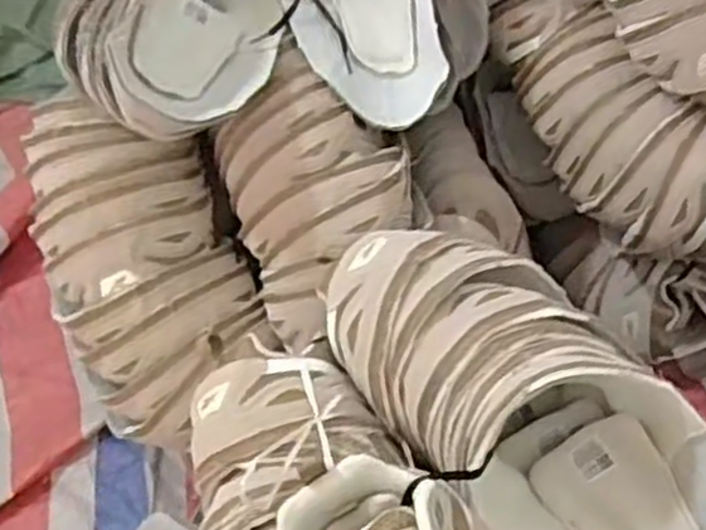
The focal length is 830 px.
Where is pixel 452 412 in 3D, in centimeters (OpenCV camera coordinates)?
(6.6, 9.6, 53.1)

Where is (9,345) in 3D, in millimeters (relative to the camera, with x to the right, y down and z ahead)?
(-398, 102, 1095)

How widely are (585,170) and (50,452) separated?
64.3 cm

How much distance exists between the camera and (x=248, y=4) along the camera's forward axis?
86.6cm

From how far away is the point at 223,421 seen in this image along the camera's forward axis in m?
0.601

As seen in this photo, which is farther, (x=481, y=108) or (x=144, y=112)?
(x=481, y=108)

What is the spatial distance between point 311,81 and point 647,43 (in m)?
0.306

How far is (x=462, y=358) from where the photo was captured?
21.30 inches

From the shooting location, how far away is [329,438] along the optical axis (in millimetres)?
567

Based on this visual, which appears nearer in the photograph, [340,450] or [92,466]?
[340,450]

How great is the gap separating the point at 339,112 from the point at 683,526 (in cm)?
47.5

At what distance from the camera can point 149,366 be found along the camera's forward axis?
76.7cm

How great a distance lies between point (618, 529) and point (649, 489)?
0.034 m

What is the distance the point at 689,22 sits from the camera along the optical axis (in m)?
0.652

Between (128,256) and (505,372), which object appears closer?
(505,372)

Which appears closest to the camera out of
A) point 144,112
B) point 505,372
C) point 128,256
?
point 505,372

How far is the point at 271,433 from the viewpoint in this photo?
0.576 metres

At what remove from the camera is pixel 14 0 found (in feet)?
4.895

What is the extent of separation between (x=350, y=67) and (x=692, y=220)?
0.357 meters

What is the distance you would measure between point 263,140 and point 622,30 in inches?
13.20

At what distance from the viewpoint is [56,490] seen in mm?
934

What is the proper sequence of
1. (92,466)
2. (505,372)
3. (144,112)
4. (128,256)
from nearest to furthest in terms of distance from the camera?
(505,372)
(144,112)
(128,256)
(92,466)

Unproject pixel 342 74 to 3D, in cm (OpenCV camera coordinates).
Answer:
(-0.3, -17.7, 82.0)
